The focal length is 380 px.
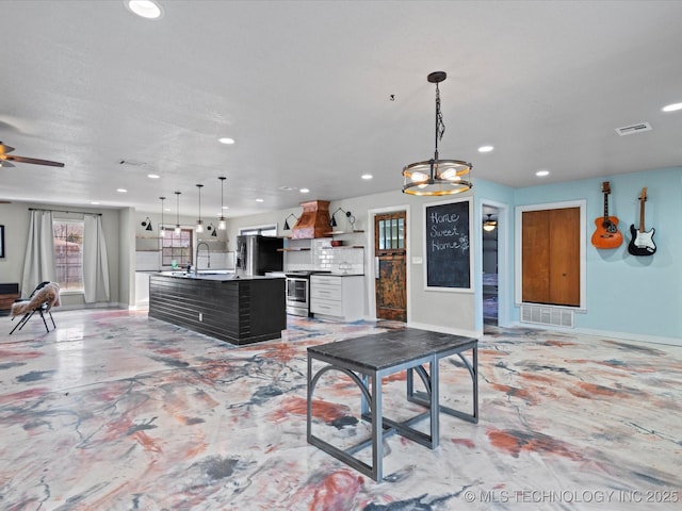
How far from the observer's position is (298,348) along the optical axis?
4.99m

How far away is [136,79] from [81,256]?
27.6ft

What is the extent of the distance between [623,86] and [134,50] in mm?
3235

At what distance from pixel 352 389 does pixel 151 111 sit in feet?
9.60

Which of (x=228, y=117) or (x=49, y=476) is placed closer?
(x=49, y=476)

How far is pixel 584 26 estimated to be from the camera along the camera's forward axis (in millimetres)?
2018

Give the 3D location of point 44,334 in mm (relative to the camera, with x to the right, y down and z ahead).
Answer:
(-4608, 1233, 5977)

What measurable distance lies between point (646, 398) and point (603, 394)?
30 centimetres

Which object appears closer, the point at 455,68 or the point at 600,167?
the point at 455,68

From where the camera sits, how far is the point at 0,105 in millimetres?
3016

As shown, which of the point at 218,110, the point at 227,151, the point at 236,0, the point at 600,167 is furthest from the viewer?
the point at 600,167

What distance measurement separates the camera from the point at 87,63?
7.80 ft

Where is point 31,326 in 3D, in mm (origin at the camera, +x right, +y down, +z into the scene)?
(-5410, 1238, 6727)

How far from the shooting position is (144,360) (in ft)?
14.5

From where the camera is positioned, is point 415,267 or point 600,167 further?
point 415,267

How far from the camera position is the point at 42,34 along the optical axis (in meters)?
2.07

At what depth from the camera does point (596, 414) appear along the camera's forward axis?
114 inches

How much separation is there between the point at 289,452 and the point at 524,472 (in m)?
1.34

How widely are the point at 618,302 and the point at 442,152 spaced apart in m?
3.63

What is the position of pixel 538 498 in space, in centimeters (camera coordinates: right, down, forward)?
(97, 119, 188)

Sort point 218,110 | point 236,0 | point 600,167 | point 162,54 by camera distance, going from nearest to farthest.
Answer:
point 236,0 < point 162,54 < point 218,110 < point 600,167

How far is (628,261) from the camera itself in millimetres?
5492

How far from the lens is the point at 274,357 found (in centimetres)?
455
